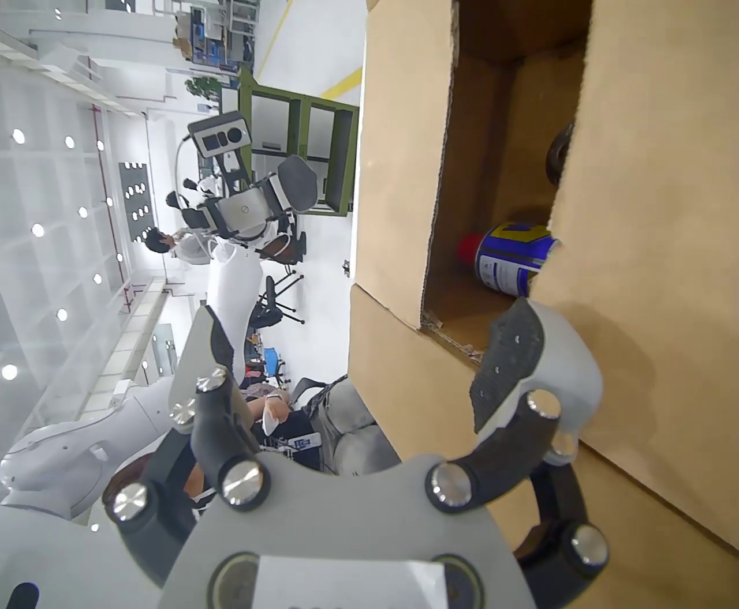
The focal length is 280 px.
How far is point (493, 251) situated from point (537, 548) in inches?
8.50

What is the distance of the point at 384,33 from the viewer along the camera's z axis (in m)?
0.184

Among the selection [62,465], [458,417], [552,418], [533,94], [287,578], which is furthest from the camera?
[62,465]

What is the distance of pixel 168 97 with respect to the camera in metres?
4.841

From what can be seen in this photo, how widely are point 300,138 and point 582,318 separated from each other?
165.3 cm

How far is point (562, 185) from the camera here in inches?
3.91

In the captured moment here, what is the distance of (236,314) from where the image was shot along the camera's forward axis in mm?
514

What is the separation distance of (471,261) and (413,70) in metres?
0.172

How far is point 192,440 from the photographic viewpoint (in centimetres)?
7.1

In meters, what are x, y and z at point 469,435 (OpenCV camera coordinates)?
(0.066, 0.080, 0.158)

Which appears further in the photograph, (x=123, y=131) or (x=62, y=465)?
(x=123, y=131)

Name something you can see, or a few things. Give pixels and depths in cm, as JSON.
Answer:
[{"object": "red cap", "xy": [470, 250], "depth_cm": 27.7}]

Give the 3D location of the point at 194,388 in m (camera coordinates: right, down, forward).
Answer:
(-0.051, 0.028, 0.086)

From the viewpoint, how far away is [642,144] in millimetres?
75

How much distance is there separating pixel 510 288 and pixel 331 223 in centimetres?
230.6

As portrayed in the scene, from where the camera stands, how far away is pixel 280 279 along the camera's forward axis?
3.743m

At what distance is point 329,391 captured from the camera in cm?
106.2

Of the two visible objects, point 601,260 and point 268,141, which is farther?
point 268,141
